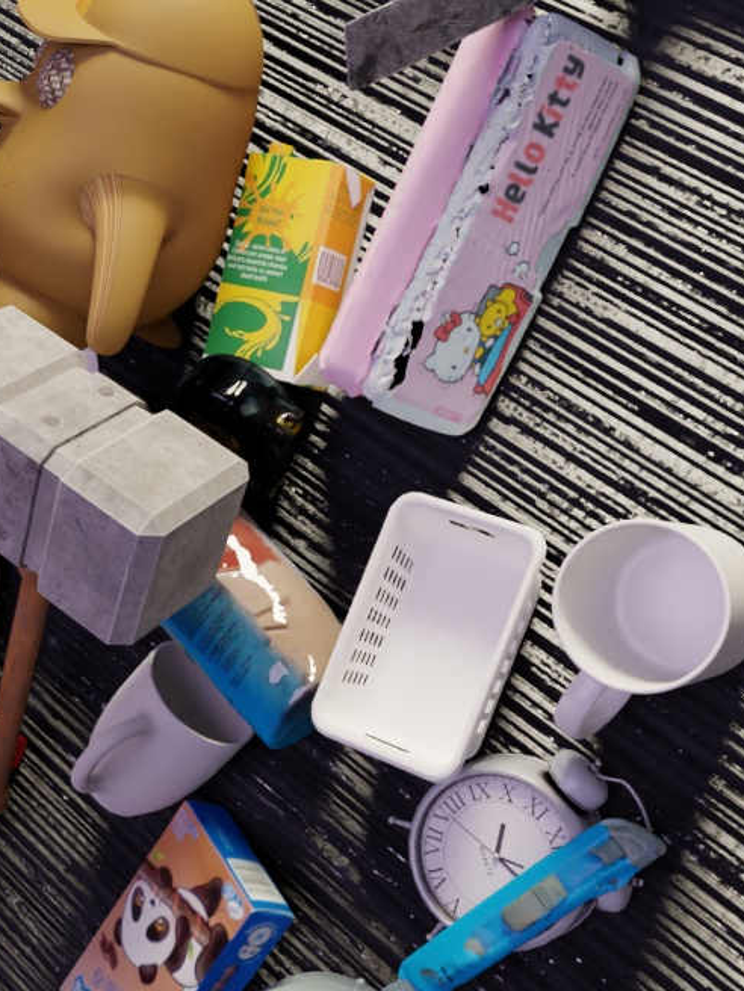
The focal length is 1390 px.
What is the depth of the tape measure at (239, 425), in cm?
74.1
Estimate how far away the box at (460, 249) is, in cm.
68.2
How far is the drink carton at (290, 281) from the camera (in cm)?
74.9
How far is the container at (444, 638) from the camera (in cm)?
68.6
